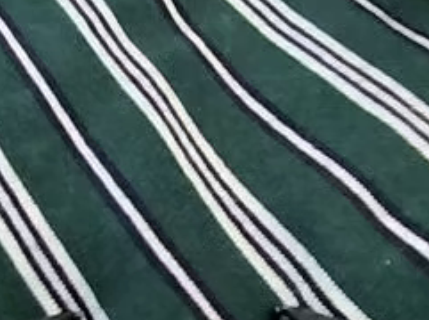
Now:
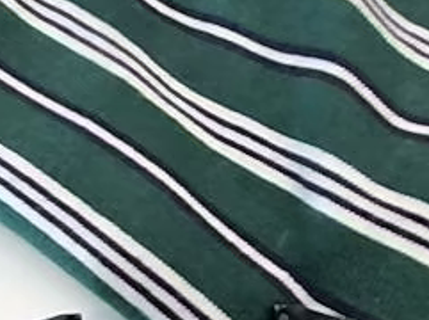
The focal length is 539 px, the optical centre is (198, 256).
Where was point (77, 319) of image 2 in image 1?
on the gripper
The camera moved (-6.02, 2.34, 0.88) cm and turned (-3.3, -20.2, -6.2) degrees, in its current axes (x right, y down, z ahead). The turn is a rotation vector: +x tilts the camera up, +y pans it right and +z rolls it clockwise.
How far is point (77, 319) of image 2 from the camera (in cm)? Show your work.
In image 1: it moves with the camera, so can't triangulate
Estimated depth ~ 8.9 cm
